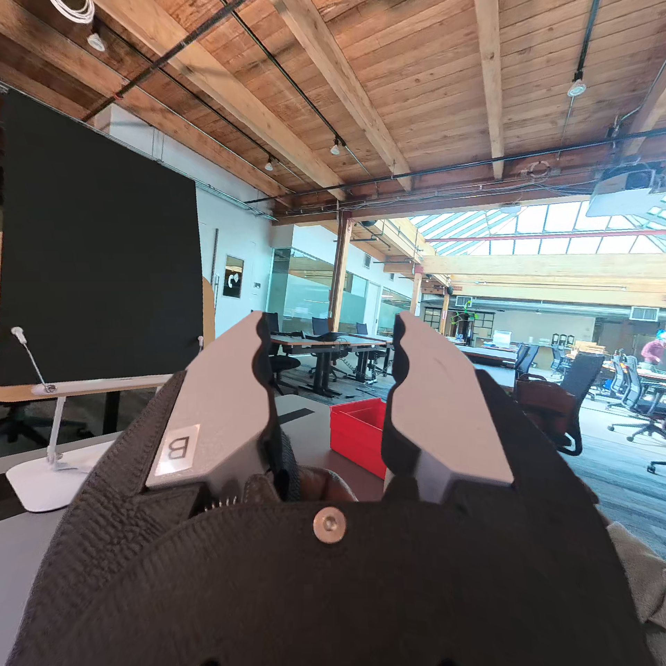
Input: What's the camera's distance to the spot at [245, 42]? Roughly is fine. Don't use digits.
Output: Two hundred sixty-three centimetres.
Input: What's the camera's distance to the red bin @ [355, 434]? Roughly is fine. Don't use digits.
Output: Sixty-one centimetres.
Input: What's the camera's distance to the grey worktop @ [299, 407]? Roughly is fine. Don't use digits.
Output: Ninety-six centimetres.
